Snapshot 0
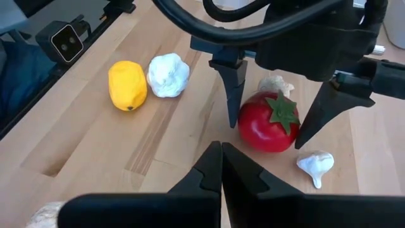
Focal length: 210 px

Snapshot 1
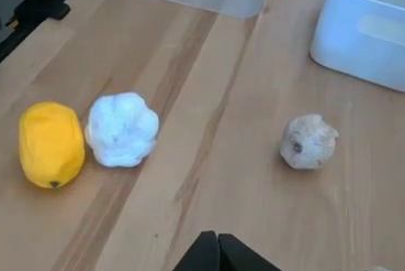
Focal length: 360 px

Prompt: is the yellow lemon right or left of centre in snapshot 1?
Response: left

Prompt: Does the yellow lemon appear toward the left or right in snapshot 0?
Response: left

